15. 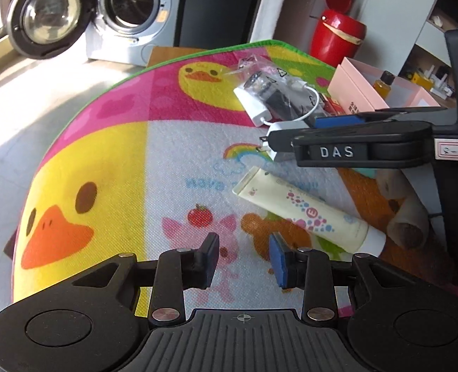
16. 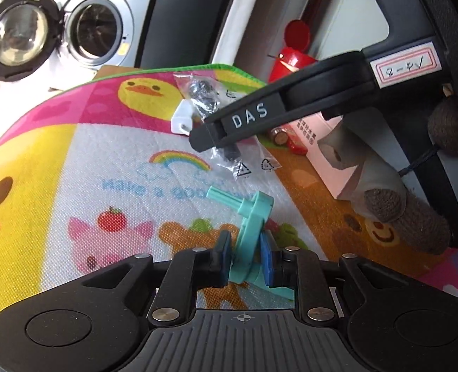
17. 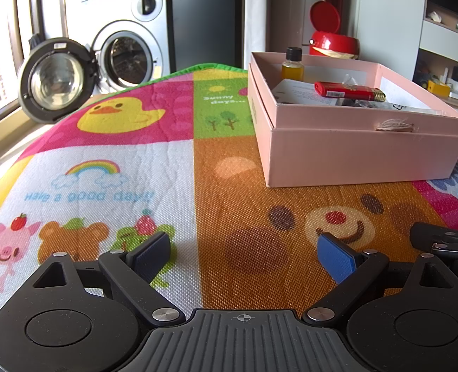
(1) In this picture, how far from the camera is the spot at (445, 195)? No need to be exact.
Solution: 18 centimeters
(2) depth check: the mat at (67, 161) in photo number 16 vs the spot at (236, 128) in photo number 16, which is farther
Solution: The mat at (67, 161) in photo number 16
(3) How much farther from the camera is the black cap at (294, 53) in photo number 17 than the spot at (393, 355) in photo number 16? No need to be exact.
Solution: 24 centimeters
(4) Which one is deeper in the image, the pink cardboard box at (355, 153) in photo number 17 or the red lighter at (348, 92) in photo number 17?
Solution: The red lighter
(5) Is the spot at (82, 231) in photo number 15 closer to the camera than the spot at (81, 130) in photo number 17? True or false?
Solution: True
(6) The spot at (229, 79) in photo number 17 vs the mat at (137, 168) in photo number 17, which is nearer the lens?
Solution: The mat at (137, 168) in photo number 17
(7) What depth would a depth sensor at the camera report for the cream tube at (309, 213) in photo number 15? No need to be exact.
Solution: 19 centimeters
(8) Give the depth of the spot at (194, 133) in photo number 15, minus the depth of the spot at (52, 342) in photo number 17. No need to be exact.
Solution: 20 centimeters
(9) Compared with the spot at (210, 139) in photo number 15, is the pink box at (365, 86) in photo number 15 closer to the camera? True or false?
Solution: False
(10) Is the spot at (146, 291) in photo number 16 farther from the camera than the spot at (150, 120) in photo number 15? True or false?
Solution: False
